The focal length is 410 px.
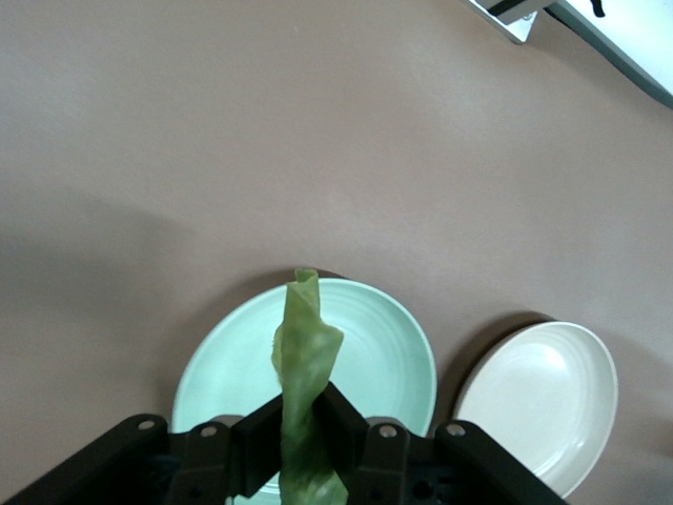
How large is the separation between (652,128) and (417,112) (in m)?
0.262

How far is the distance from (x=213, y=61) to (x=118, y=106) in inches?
2.59

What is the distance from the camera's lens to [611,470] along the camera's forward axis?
0.447 meters

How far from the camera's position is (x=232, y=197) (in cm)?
27.7

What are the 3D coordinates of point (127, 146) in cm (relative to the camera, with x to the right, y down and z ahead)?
(-13.2, -6.9, 25.2)

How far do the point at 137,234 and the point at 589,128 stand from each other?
15.36 inches

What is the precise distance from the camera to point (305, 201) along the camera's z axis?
0.964 ft

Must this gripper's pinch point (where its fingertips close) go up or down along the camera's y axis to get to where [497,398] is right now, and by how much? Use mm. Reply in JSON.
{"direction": "down", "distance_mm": 65}

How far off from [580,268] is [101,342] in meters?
0.411

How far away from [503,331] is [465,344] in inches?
1.63

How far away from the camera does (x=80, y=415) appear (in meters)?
0.265

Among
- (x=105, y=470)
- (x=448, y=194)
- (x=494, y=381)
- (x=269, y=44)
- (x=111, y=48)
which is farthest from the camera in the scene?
(x=494, y=381)

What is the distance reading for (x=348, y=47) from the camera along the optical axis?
28.8 centimetres

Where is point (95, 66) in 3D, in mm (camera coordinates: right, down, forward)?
(-145, -113, 240)

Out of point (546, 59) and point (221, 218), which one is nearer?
point (221, 218)

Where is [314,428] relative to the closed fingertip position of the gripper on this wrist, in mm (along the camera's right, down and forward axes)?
(2, -8, -36)

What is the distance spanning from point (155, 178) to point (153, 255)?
0.163ft

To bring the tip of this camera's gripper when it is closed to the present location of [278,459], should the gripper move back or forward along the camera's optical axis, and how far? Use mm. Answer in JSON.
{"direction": "back", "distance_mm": 57}

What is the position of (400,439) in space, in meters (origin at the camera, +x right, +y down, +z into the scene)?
(0.016, 0.049, 0.108)

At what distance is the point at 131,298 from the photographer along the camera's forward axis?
0.265 metres

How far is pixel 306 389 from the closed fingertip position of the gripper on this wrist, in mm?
45

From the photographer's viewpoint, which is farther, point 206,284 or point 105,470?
point 206,284

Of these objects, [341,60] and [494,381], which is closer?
[341,60]

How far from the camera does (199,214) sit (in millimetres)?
271

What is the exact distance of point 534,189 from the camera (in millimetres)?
360

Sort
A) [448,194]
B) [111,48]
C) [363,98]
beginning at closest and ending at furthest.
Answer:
[111,48] → [363,98] → [448,194]

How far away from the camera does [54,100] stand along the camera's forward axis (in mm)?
236
